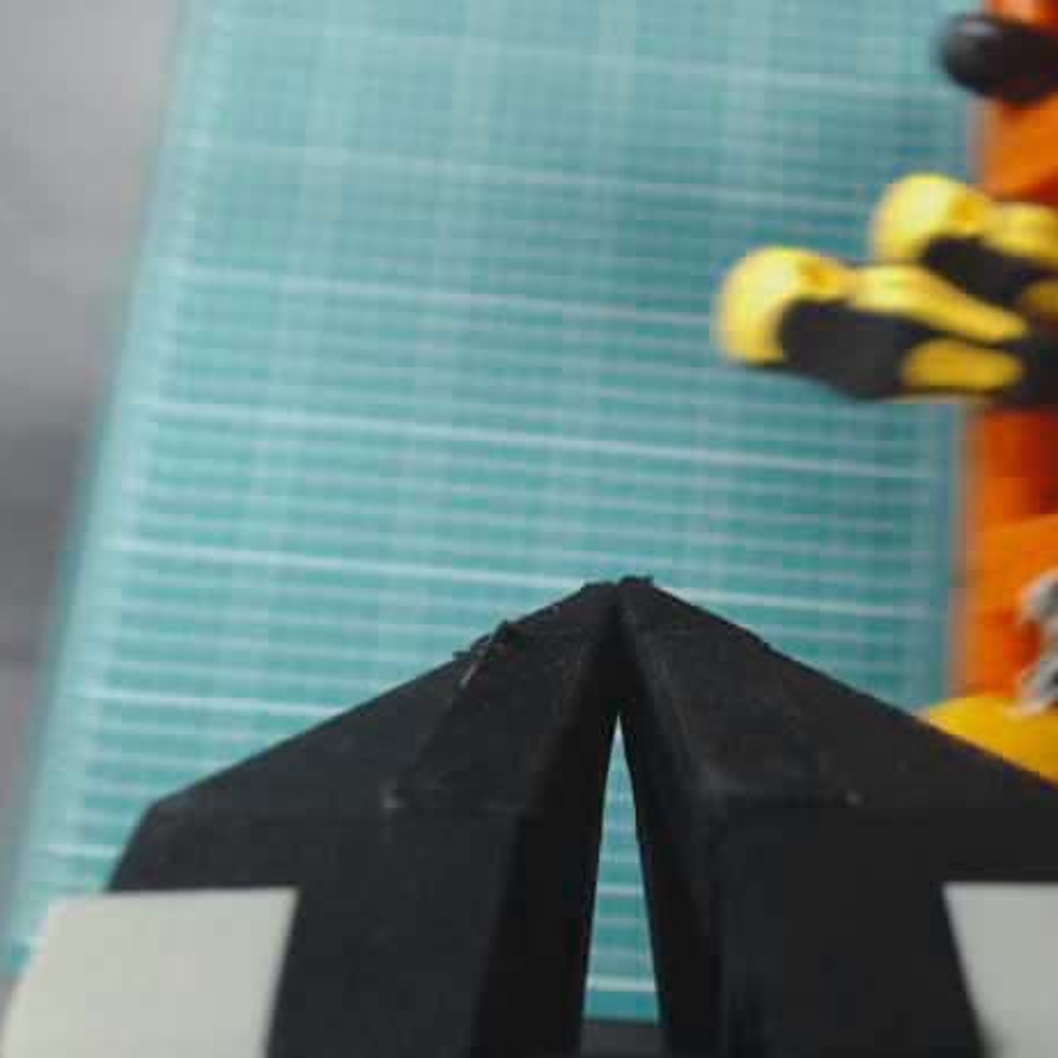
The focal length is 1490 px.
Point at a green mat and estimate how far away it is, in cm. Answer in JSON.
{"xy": [508, 345], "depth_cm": 49.2}
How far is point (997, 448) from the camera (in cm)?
34.3
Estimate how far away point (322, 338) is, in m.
0.488
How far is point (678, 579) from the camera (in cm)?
48.5
